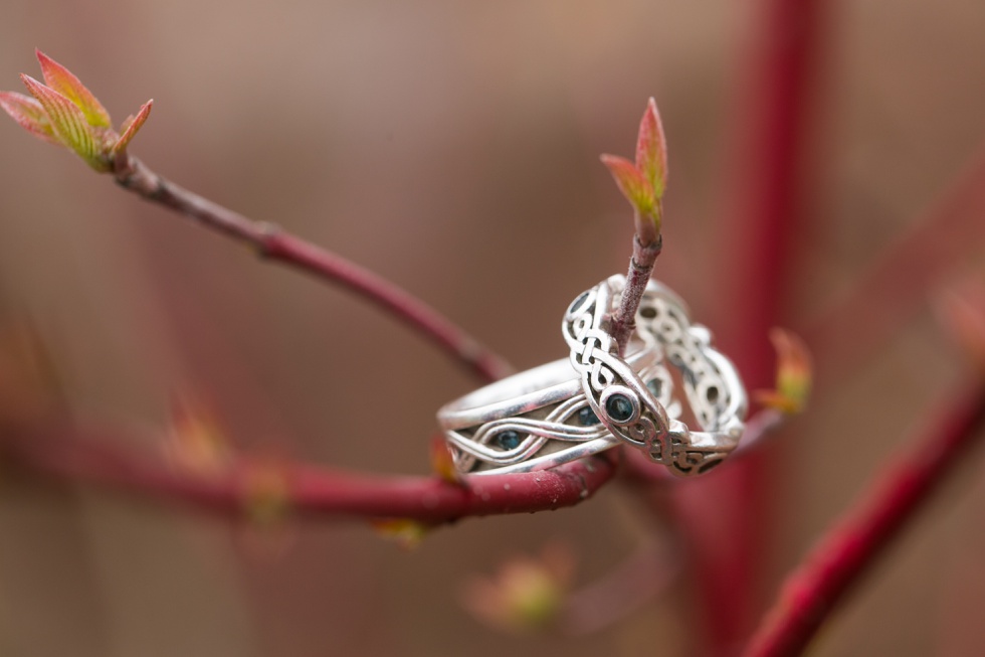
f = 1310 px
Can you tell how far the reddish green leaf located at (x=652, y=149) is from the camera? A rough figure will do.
about 107 mm

